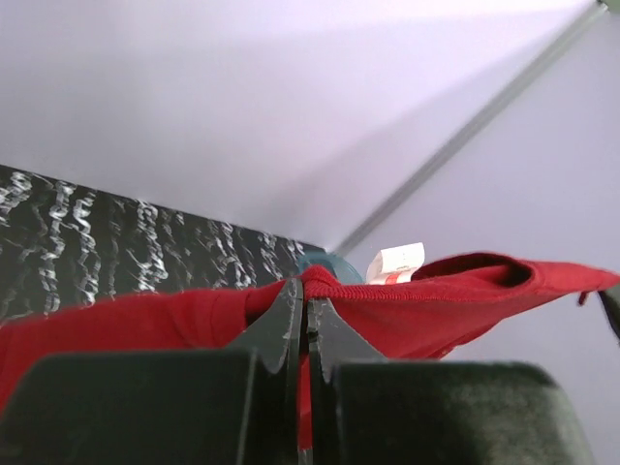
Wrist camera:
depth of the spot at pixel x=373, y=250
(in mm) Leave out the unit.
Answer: 1199
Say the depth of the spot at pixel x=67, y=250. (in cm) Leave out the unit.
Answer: 67.2
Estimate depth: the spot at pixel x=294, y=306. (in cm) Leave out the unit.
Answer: 10.5
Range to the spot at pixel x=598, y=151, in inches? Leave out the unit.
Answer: 31.6
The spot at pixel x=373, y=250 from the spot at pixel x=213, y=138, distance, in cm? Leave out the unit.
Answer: 62.1
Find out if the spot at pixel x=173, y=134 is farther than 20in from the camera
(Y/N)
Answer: Y
